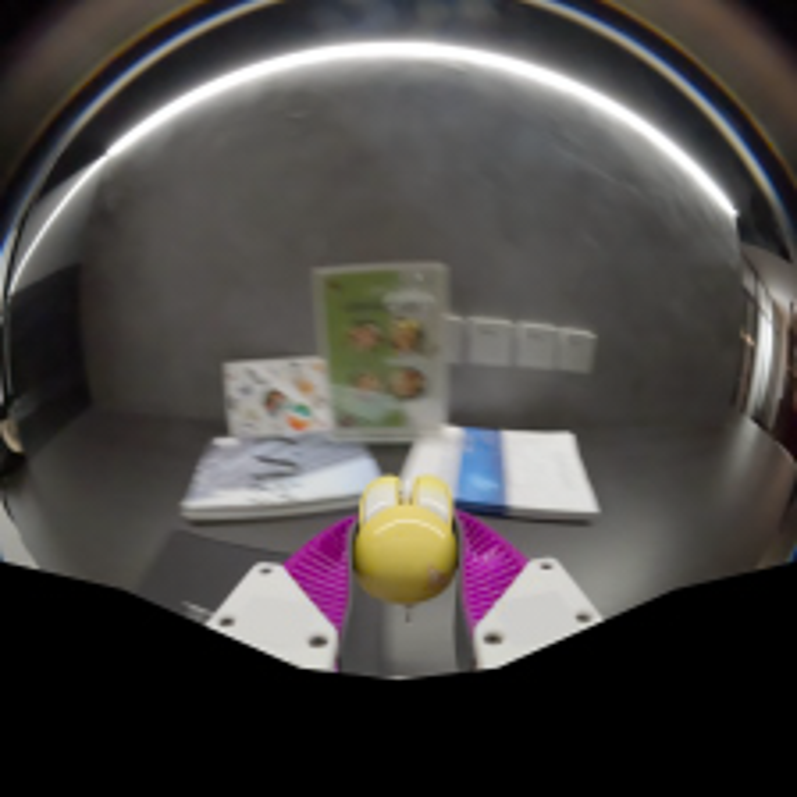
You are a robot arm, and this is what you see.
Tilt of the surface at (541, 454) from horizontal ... 3°
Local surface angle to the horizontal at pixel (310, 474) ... 1°
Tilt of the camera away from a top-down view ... 68°
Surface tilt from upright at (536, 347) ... 1°
